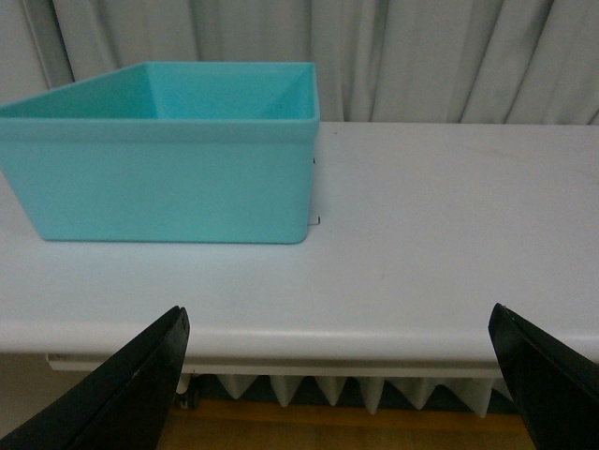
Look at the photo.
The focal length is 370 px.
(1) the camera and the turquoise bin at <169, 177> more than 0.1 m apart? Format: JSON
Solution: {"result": true}
